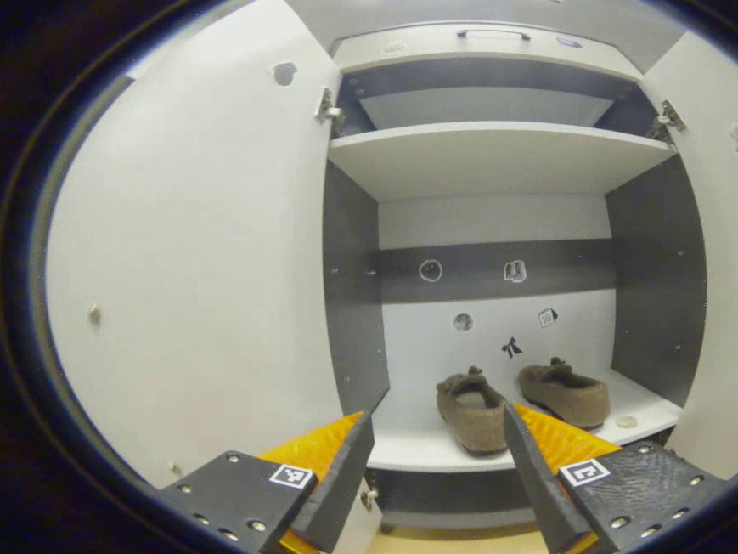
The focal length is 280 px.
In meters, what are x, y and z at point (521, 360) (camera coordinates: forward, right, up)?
(0.454, 0.296, -0.194)

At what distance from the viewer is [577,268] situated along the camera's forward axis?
41.7cm

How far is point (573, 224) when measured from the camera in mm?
415

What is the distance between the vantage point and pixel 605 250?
1.286ft

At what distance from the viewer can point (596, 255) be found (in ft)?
1.315

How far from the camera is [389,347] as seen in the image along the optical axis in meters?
0.540

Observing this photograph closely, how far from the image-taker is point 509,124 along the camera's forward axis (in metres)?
0.223

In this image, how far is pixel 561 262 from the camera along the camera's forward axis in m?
0.428

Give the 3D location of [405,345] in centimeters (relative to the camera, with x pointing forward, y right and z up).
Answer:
(53.3, 7.0, -15.8)

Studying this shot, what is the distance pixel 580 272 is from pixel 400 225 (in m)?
0.384

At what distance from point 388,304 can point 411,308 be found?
47 mm

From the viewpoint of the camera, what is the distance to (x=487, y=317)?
1.582 feet

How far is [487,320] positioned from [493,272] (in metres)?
0.109

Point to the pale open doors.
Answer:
[200, 249]

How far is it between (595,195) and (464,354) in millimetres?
470
